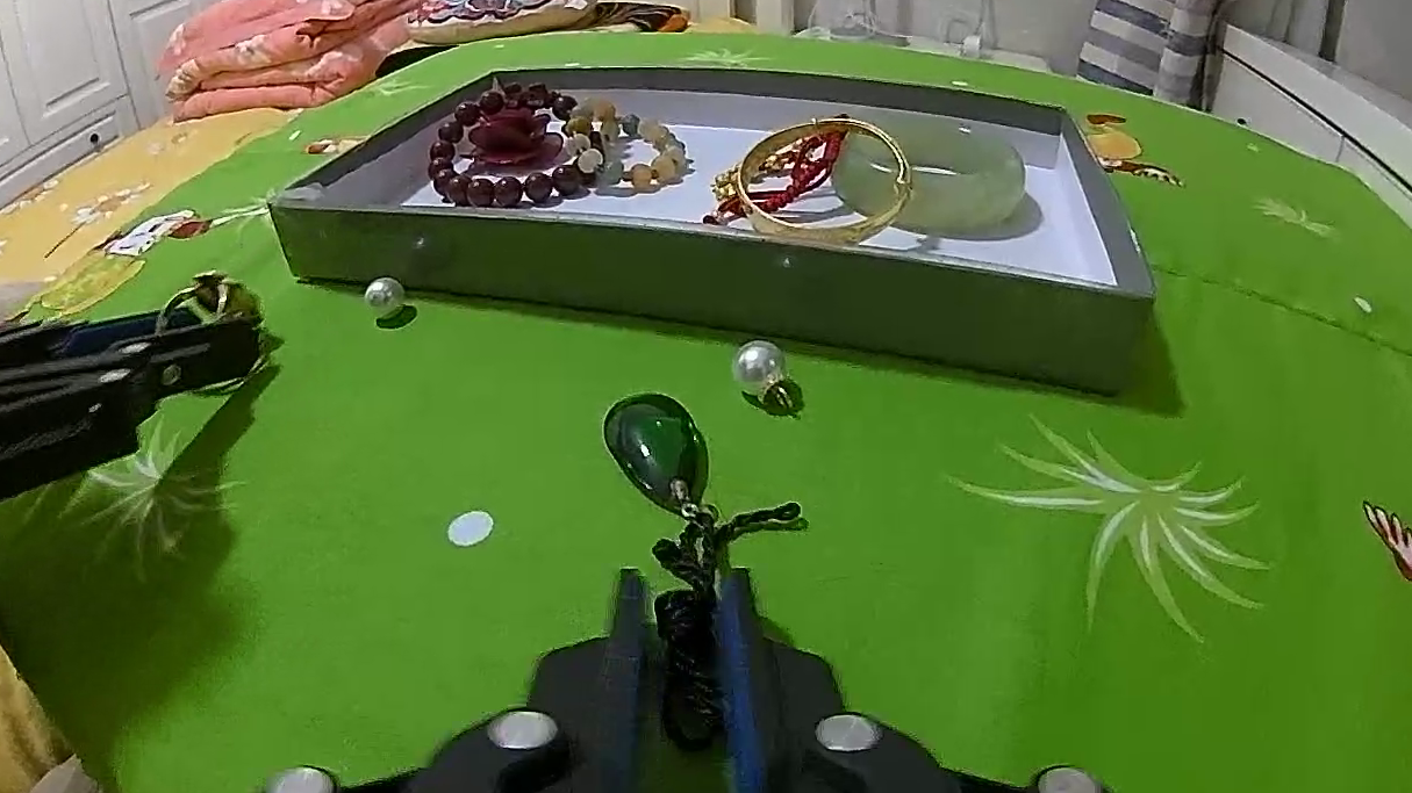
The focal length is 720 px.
The span of the green teardrop pendant @ (652,435) from edge to edge is 0.02 m.
Between the shallow grey box and the white pearl @ (762,362), the one that lies farther from the camera is the shallow grey box.
